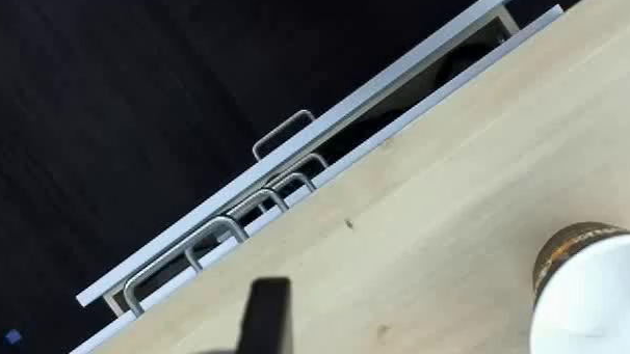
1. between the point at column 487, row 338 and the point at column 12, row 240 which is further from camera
point at column 12, row 240
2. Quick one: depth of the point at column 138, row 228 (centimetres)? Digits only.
138.8
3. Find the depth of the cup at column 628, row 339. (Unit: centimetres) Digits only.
38.7
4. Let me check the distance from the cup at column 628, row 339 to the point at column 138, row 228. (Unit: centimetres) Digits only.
111.0
